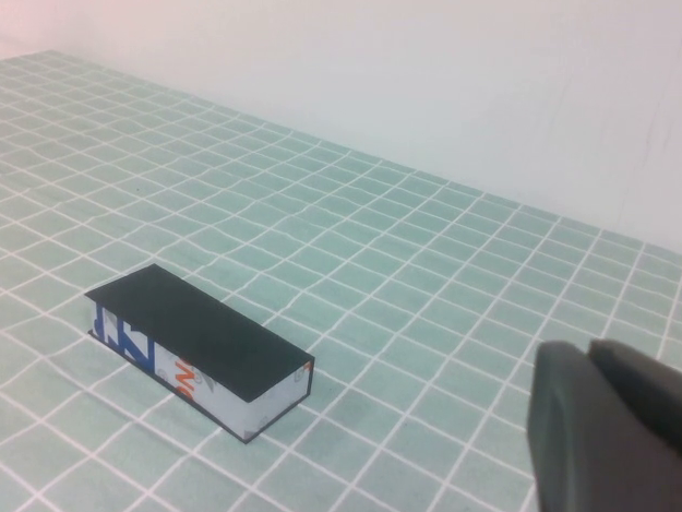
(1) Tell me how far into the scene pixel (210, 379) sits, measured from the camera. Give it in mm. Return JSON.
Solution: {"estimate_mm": 419}
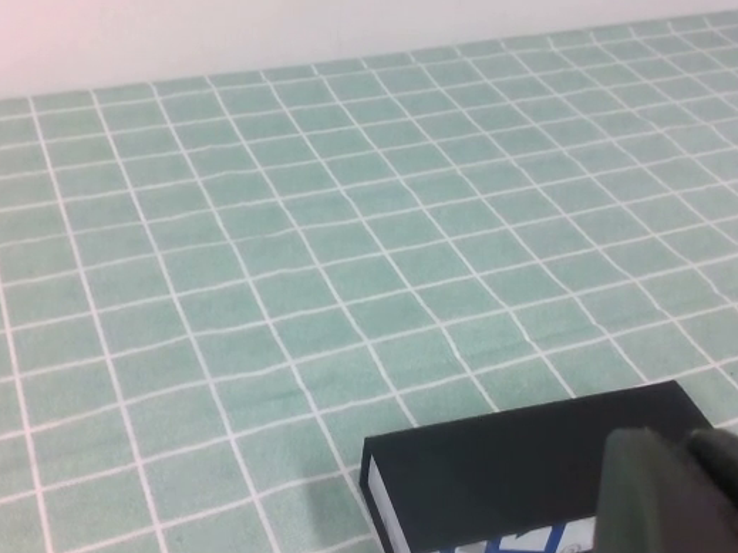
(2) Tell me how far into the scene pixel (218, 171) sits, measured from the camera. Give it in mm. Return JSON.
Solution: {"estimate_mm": 643}
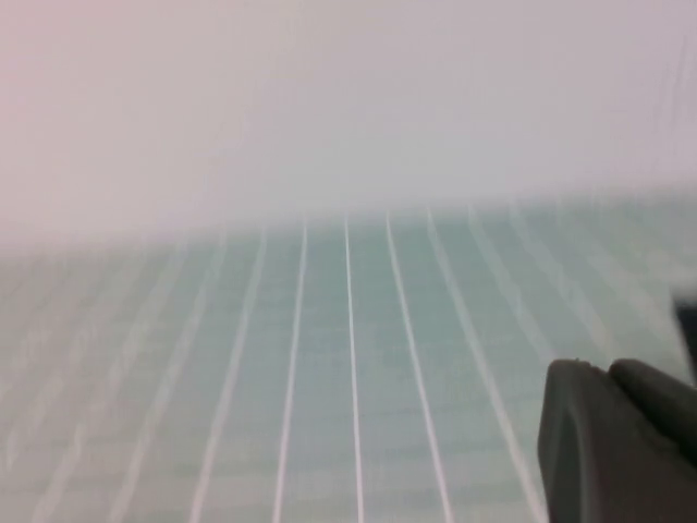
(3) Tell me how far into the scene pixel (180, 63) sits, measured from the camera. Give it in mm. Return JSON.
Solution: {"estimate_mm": 654}
